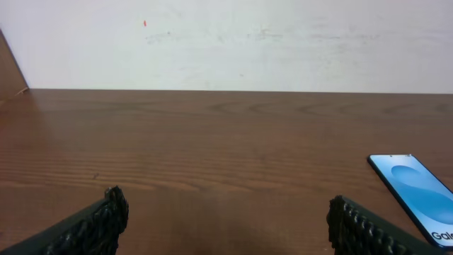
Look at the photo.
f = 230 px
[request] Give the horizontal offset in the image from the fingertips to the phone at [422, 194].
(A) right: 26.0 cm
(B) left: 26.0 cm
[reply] A
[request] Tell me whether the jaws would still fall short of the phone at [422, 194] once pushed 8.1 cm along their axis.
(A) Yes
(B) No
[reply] A
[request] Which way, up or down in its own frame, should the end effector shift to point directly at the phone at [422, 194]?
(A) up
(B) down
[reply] B
